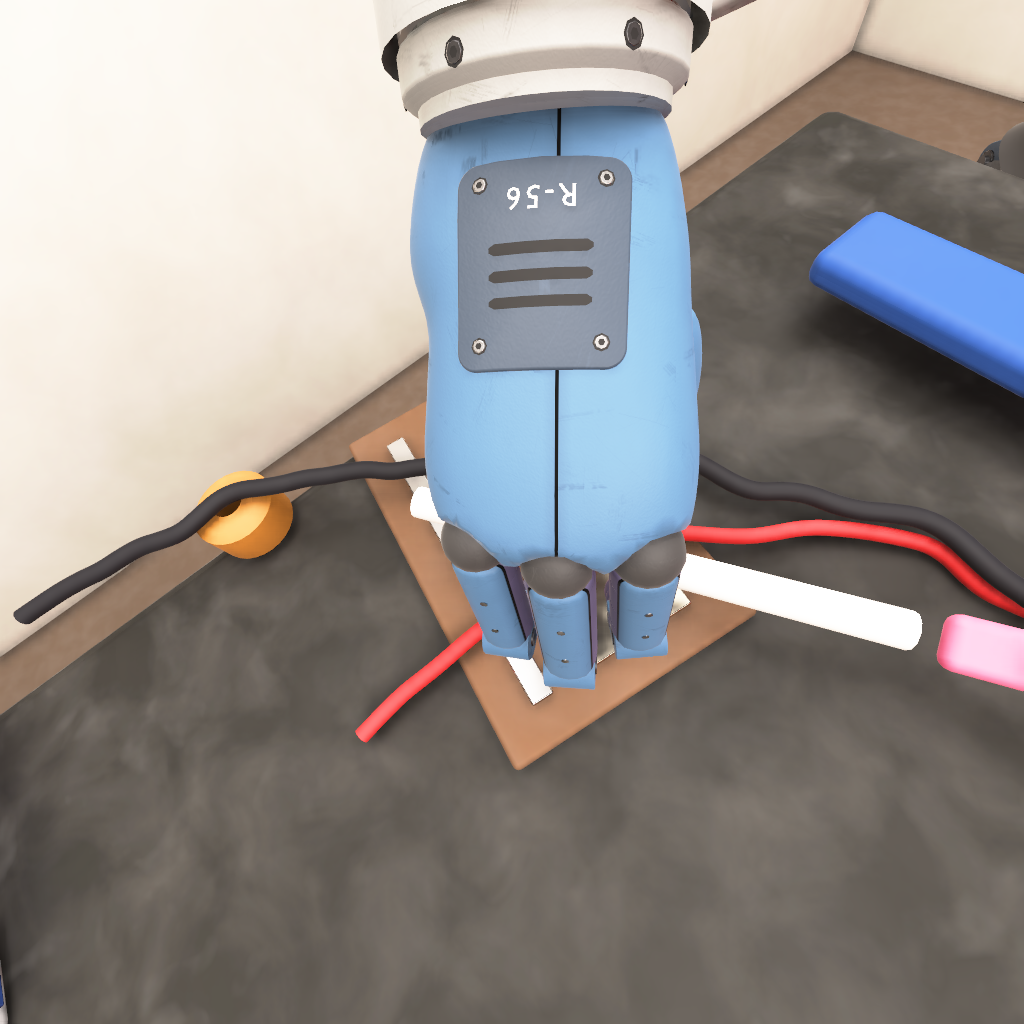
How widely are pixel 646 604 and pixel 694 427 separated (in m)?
0.044

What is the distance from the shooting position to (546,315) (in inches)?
3.81

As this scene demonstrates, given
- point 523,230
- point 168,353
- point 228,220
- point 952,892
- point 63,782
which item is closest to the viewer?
point 523,230

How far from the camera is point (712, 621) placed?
24.3 centimetres

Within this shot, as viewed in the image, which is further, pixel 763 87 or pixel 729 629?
pixel 763 87

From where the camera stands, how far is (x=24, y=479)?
0.921 m

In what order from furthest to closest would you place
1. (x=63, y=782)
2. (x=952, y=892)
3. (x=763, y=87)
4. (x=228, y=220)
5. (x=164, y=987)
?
(x=763, y=87) > (x=228, y=220) > (x=63, y=782) > (x=164, y=987) > (x=952, y=892)

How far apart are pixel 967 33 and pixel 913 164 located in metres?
1.786

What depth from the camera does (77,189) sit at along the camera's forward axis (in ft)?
2.324

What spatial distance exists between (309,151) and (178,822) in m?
1.000

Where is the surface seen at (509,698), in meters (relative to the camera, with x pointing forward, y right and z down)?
(0.243, -0.001, 0.091)

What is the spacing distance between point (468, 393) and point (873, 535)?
0.237m

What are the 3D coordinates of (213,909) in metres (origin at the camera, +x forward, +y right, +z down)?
(0.229, -0.138, 0.183)

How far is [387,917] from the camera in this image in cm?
21.8

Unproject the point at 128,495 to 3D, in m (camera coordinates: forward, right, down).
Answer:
(1.071, -0.826, -0.036)

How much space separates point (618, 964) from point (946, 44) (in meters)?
2.306

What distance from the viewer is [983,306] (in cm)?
24.8

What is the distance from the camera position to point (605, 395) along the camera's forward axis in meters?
0.098

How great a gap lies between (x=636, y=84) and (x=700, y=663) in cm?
22.5

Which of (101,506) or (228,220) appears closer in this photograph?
(228,220)

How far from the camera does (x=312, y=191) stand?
35.39 inches

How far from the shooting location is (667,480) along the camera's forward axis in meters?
0.101
